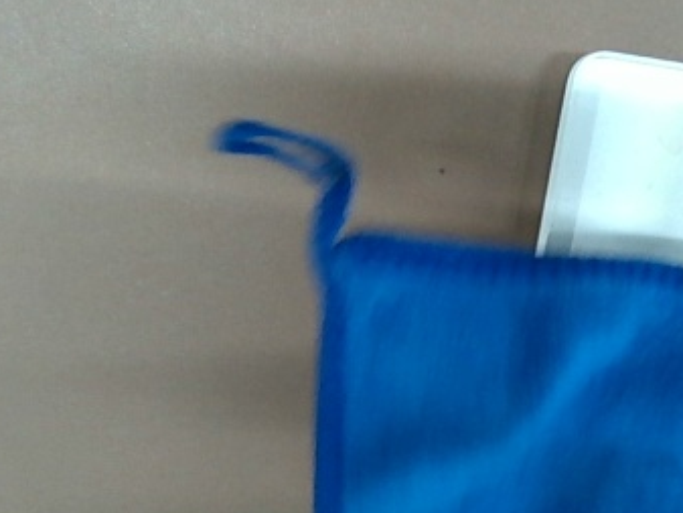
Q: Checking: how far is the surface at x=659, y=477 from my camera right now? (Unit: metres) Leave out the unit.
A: 0.18
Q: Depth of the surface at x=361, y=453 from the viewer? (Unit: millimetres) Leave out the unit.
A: 175
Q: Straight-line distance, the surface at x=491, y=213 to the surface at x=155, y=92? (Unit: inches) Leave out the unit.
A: 5
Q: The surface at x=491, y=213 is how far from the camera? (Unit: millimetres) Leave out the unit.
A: 292
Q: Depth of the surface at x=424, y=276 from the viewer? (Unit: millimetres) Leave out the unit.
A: 199
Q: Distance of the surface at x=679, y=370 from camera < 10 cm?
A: No.
